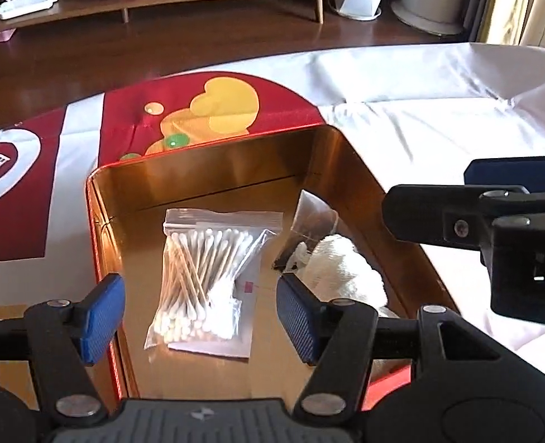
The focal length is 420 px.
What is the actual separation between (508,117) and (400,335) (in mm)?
457

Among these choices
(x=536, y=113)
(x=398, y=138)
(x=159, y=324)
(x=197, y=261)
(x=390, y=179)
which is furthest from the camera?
(x=536, y=113)

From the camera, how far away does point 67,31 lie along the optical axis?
4.621ft

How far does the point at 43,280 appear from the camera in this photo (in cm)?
26.4

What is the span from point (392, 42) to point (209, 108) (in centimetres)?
142.2

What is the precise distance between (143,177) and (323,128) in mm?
133

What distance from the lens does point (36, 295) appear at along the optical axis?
256 millimetres

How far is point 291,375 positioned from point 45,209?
22.7 centimetres

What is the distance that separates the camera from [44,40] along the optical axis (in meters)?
1.365

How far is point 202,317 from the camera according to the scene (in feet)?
0.738

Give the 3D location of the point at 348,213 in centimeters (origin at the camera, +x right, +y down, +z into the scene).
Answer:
(5.8, -0.6, 31.2)

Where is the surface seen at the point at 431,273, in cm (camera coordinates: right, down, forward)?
(9.3, 3.1, 22.9)

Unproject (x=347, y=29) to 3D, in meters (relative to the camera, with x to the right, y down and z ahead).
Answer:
(0.331, -0.769, 1.567)

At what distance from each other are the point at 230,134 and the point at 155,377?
22.7 centimetres

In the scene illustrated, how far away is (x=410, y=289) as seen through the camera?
0.249 metres

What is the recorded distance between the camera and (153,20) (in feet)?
4.819

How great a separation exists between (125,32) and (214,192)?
4.577ft

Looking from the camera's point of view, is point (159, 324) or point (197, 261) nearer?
point (159, 324)

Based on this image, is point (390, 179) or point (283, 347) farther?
point (390, 179)

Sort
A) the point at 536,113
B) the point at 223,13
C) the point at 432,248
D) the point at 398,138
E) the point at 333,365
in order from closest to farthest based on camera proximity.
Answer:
the point at 333,365 < the point at 432,248 < the point at 398,138 < the point at 536,113 < the point at 223,13

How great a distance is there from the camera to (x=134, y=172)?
0.267 meters

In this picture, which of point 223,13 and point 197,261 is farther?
point 223,13

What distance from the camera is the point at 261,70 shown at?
0.447 metres
